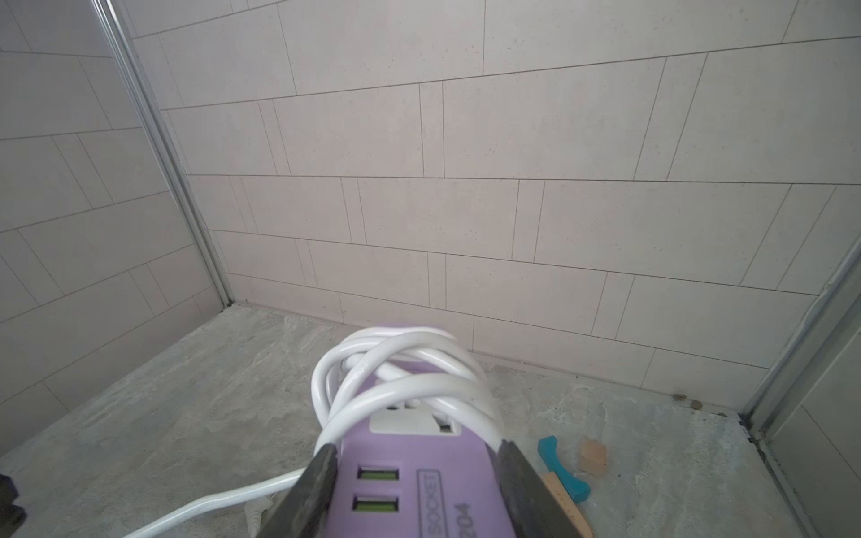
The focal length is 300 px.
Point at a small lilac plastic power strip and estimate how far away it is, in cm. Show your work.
Position in the image: (446, 494)
Endpoints: (336, 478), (494, 478)
Apparent size = 494 - 336 = 158 px
Real size: about 4.0 cm
Depth = focal length * real size / apparent size = 300 * 4.0 / 158 = 7.6 cm
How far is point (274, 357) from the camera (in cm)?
67.6
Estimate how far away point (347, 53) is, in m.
0.480
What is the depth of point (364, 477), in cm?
7.7
